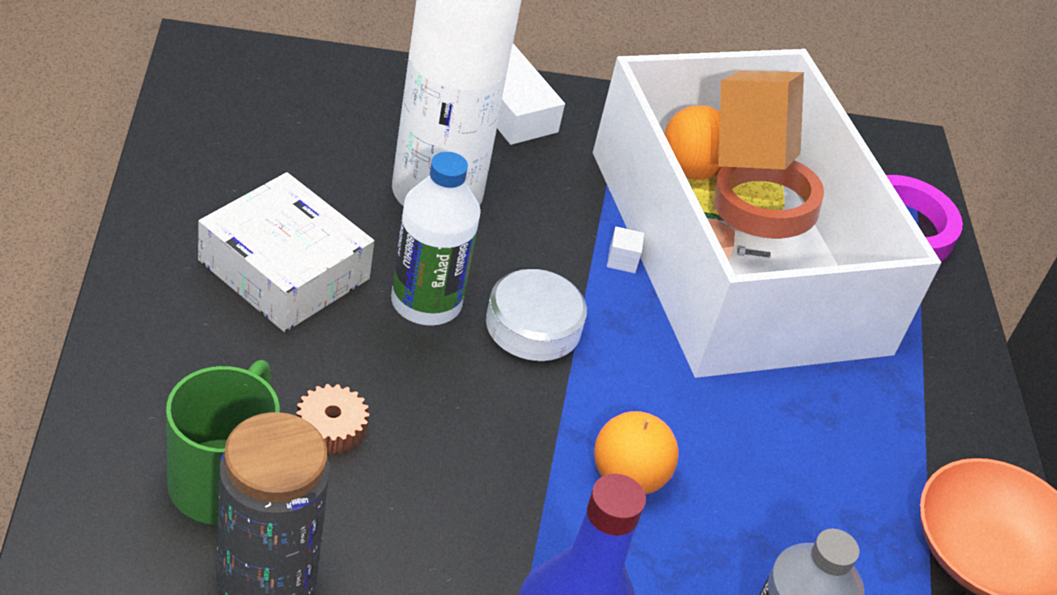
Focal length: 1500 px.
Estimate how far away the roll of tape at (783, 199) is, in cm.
138.9
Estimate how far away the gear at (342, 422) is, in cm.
124.3
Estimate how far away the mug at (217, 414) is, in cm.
112.5
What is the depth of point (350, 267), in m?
1.293
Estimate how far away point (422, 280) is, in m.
1.268
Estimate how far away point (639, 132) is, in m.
1.386
